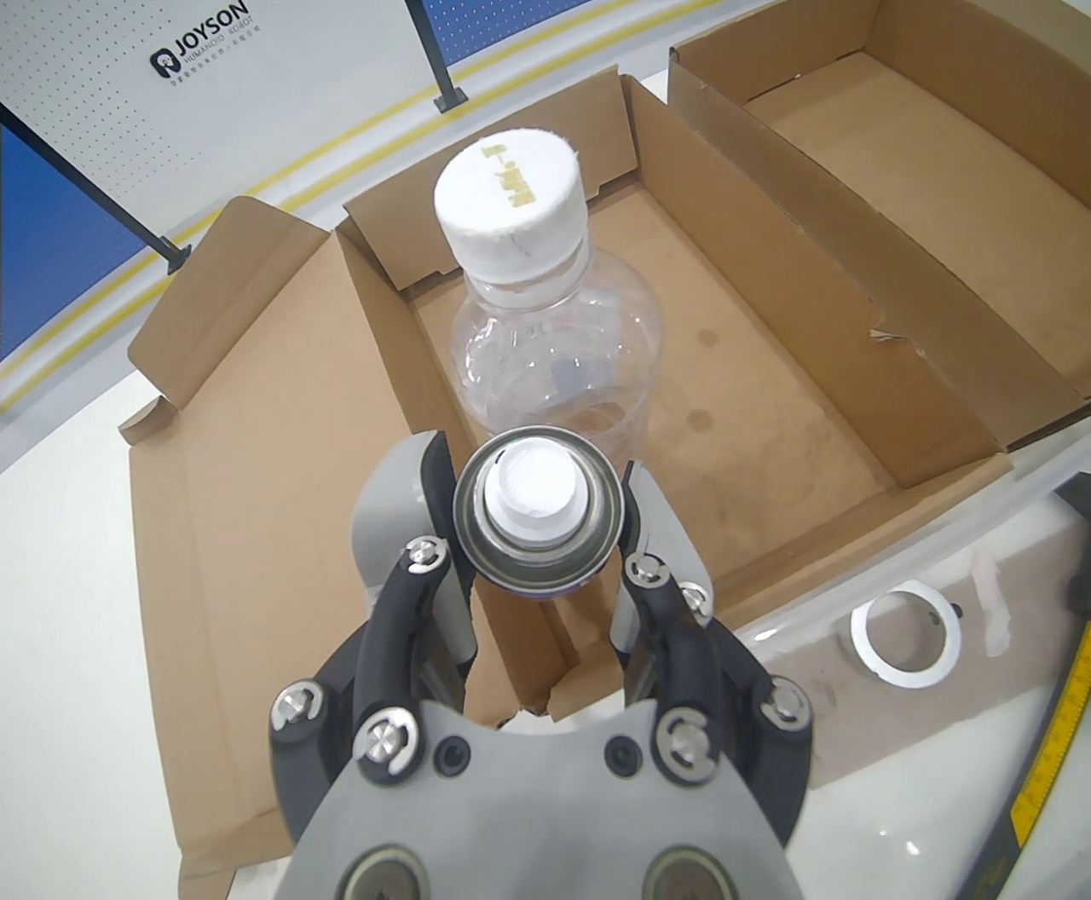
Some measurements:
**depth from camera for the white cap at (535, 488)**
It's 11 centimetres away.

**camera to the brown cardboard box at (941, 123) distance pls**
Depth: 27 centimetres.

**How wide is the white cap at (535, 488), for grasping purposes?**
Roughly 3 centimetres.

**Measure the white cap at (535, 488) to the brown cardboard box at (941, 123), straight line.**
It's about 44 centimetres.

